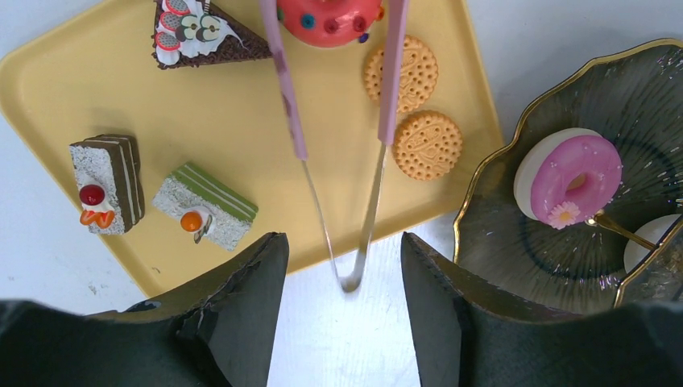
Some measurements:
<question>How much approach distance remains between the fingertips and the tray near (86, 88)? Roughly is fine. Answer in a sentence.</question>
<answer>In the gripper's forward direction, the gap from the tips to the tray near (86, 88) measures 13 cm.</answer>
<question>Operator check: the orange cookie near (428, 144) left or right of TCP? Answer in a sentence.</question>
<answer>In this image, the orange cookie near (428, 144) sits on the gripper's right.</answer>
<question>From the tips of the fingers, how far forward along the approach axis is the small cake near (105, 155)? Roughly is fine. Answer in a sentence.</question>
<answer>Looking down the gripper's axis, the fingertips are behind the small cake near (105, 155) by 8 cm.</answer>
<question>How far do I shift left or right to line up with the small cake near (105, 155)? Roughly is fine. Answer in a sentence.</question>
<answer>The TCP must translate sideways to align with the small cake near (105, 155), by 15 cm to the left.</answer>
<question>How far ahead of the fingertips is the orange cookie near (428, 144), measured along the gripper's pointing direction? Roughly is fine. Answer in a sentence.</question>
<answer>The along-axis distance from the fingertips to the orange cookie near (428, 144) works out to 10 cm.</answer>
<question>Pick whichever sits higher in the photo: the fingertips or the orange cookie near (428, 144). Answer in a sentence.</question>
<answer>In the photo, the orange cookie near (428, 144) appears higher than the fingertips.</answer>
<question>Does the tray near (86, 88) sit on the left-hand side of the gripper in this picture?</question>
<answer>Yes</answer>
